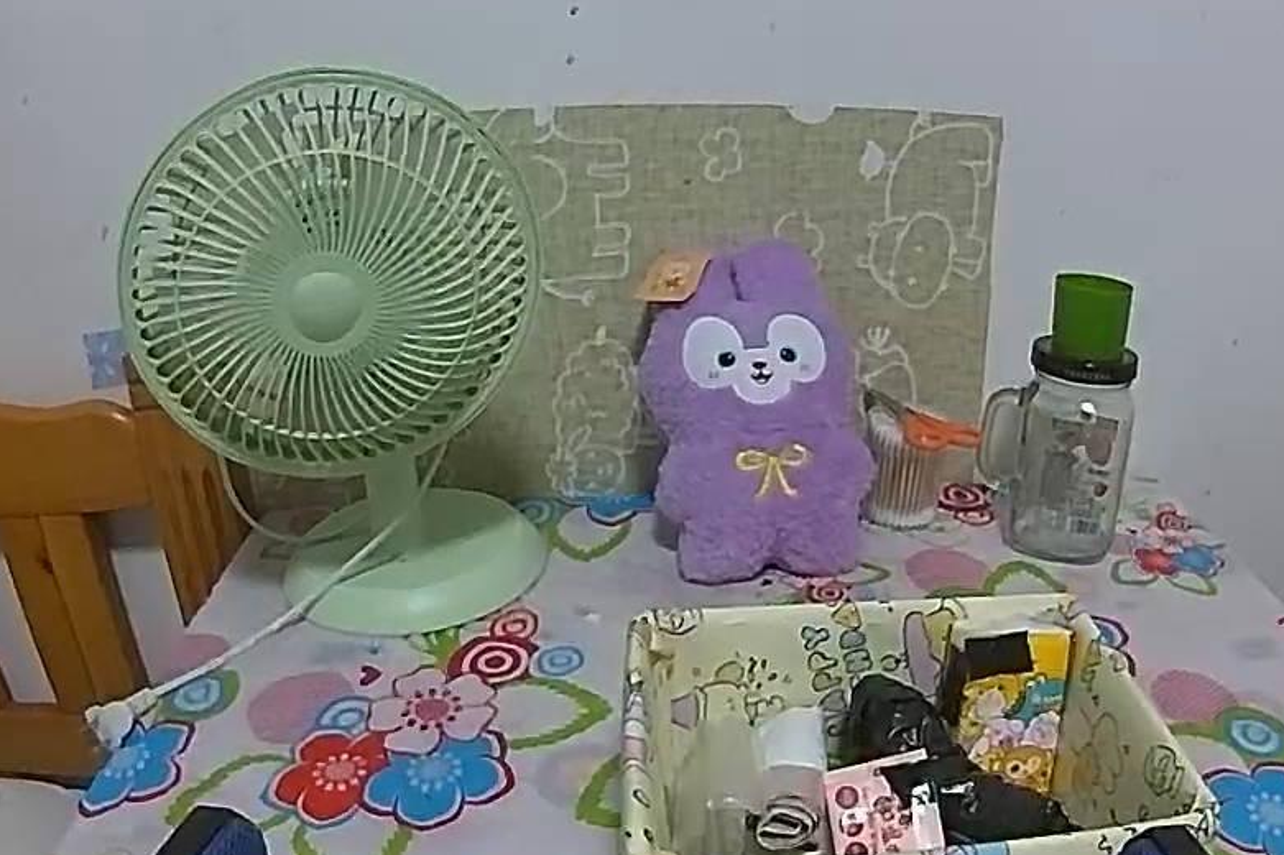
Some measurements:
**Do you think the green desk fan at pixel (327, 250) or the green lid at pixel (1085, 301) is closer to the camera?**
the green desk fan

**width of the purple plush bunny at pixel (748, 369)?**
12.5 cm

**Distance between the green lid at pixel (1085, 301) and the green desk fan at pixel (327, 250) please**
44.3 cm

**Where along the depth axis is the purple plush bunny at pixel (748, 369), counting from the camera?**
62.4 cm

